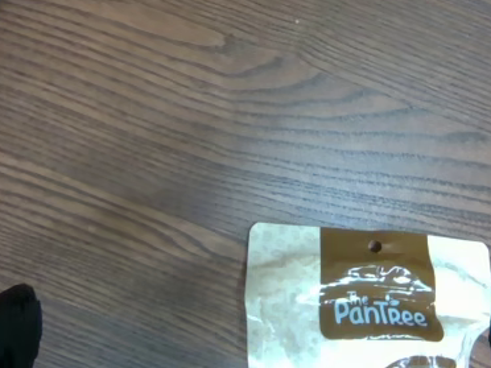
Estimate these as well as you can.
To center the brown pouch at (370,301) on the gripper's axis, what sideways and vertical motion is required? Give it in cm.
right by 6.5 cm / down by 11.0 cm
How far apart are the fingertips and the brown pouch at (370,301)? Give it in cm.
roughly 17.1 cm
